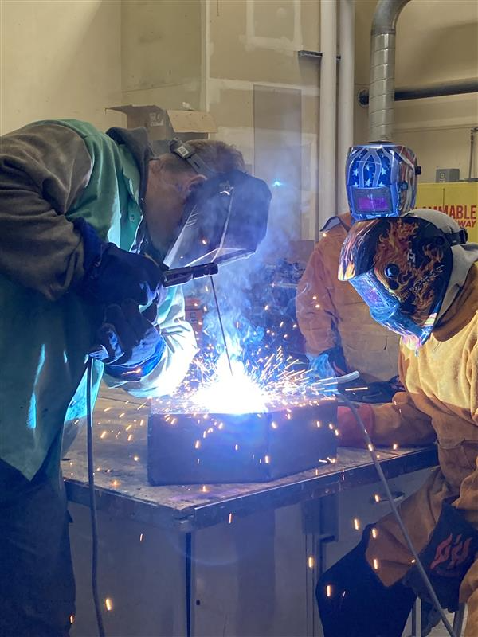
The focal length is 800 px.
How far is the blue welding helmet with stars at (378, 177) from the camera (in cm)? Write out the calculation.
Edge pixels: (382, 142), (382, 217)
Real size ≈ 27.9 cm
Size in pixels = 217 − 142 = 75 px
Depth = focal length × real size / size in pixels = 800 × 27.9 / 75 = 297.6 cm
